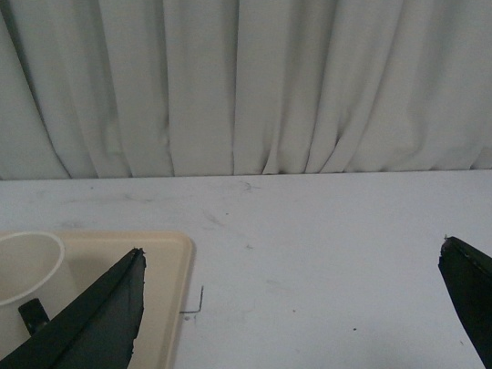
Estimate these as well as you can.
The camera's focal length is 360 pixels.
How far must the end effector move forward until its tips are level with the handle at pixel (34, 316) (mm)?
121 mm more.
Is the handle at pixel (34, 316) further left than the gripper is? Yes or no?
yes
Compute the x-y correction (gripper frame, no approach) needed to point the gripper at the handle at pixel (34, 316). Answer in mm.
Shift 186 mm to the left and 186 mm down.
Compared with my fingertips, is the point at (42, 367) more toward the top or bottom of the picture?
The point at (42, 367) is closer to the bottom edge than the fingertips.
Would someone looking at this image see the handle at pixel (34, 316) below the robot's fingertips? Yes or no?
Yes.
